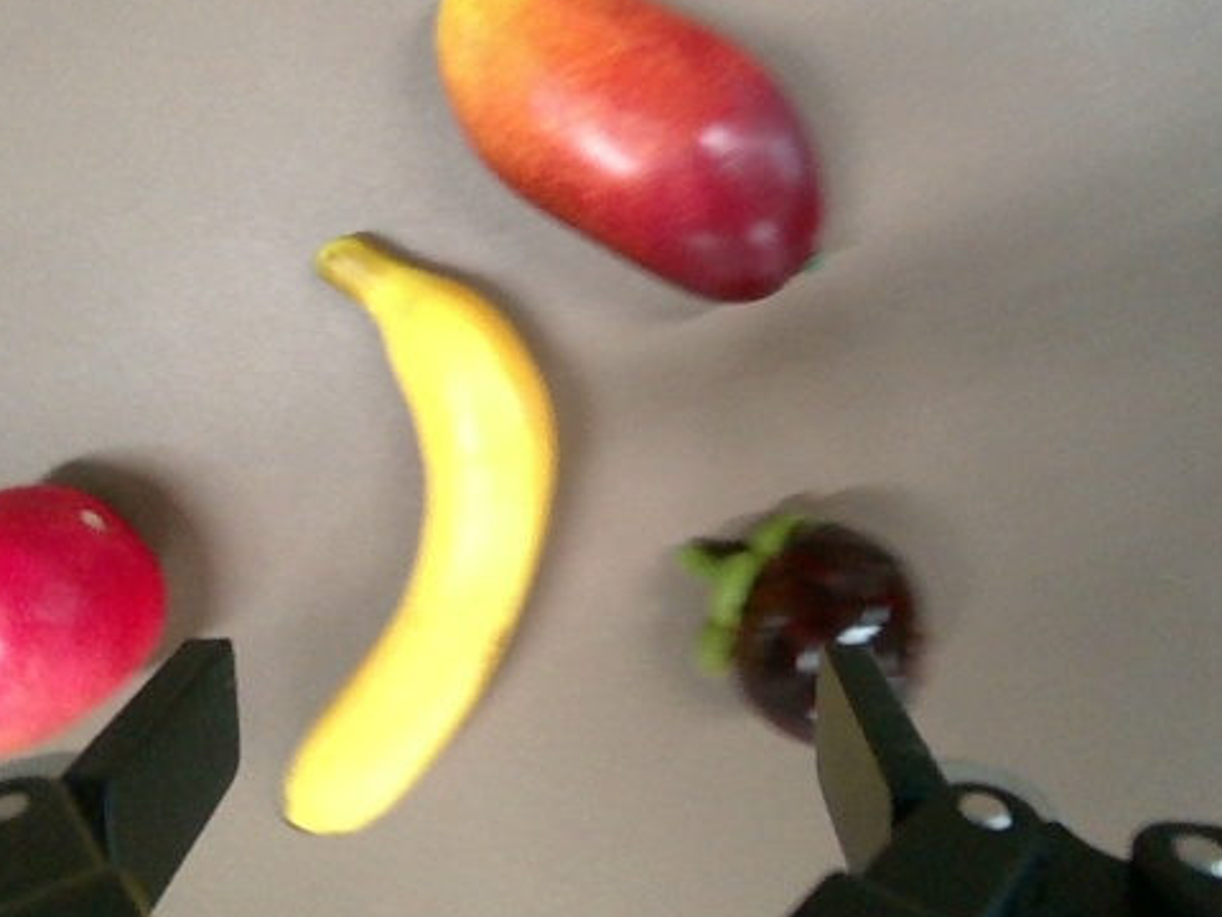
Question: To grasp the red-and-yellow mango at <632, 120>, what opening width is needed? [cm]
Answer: I'd say 6.2 centimeters.

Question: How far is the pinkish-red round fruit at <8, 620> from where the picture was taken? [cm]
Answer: 27.0 centimeters, roughly.

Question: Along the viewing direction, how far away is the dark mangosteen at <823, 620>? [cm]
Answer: About 26.6 centimeters.

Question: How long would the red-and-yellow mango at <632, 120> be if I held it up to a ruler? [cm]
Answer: Roughly 11.7 centimeters.

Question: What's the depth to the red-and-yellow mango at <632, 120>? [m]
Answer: 0.243 meters or so.

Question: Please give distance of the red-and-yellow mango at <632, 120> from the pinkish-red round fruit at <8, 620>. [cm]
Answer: Close to 21.7 centimeters.

